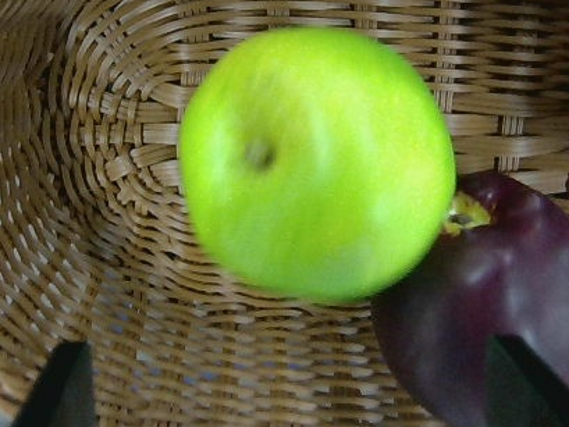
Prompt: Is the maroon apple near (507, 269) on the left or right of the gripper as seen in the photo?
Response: Right

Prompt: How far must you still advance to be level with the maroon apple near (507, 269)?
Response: 4.2 centimeters

